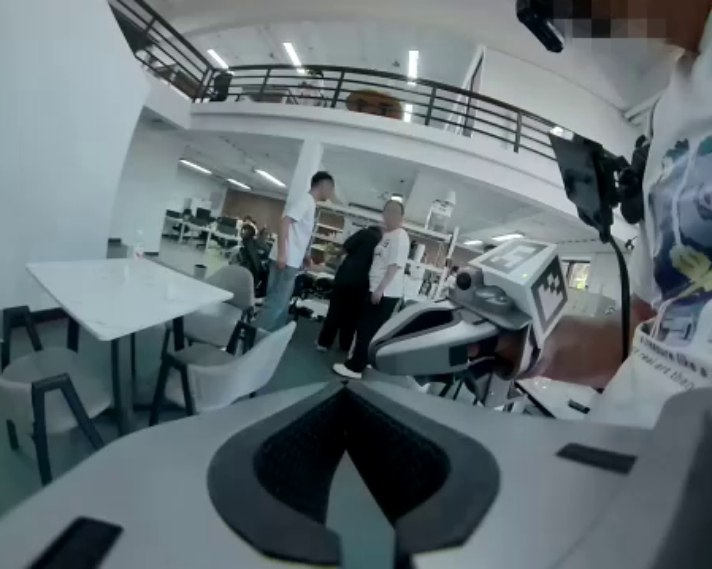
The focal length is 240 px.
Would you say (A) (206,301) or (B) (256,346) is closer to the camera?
(B) (256,346)

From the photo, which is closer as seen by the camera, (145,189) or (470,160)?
(470,160)

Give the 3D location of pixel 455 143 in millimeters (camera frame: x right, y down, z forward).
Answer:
(1234, -1690, 2539)

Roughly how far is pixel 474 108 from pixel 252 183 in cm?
479.1

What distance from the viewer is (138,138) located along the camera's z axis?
311.6cm

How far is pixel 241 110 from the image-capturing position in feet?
9.182

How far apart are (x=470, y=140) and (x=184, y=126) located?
4.412 meters

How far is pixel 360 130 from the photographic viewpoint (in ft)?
9.021

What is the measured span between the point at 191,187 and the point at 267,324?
5.302m

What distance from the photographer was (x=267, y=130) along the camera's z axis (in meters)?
2.891

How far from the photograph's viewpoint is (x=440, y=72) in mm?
4206

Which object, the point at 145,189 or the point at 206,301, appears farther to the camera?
the point at 145,189

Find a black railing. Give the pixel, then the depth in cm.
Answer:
(352,99), 314.3 cm

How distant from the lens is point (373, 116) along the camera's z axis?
2.621 meters

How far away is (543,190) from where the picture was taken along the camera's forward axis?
2474mm

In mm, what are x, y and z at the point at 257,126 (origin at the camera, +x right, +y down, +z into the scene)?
(-1407, -2300, 2893)

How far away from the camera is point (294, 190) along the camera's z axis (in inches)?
117.65

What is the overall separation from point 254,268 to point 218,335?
1.520 metres
